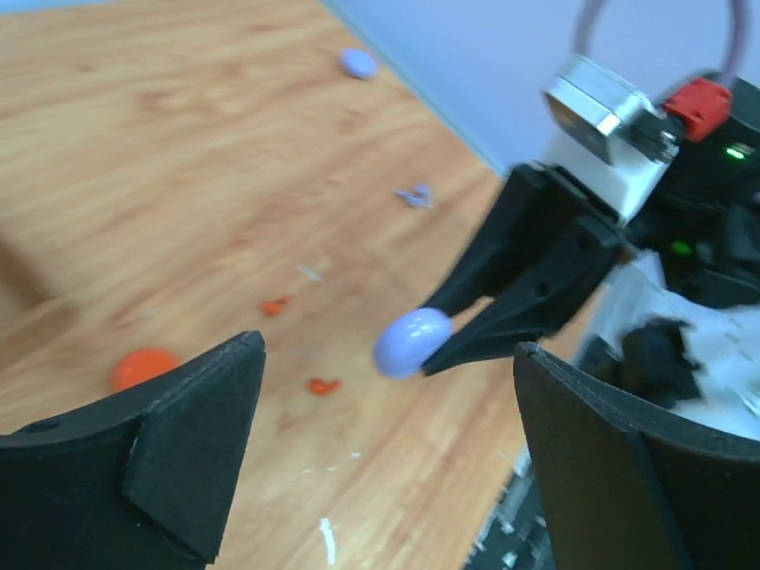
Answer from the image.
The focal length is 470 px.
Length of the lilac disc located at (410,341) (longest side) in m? 0.047
